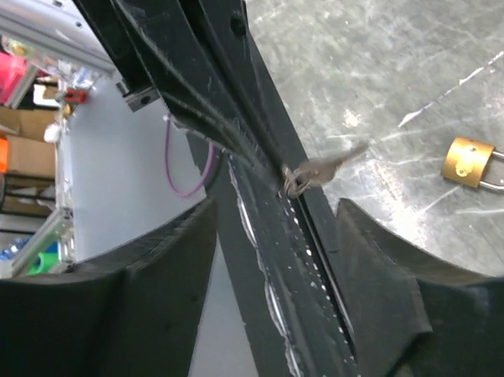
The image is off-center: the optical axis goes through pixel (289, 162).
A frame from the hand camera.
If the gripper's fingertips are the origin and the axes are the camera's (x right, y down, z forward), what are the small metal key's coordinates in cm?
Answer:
(1.4, -1.1, 2.3)
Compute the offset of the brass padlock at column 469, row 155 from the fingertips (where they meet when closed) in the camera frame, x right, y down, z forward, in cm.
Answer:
(15.3, -2.4, 13.5)
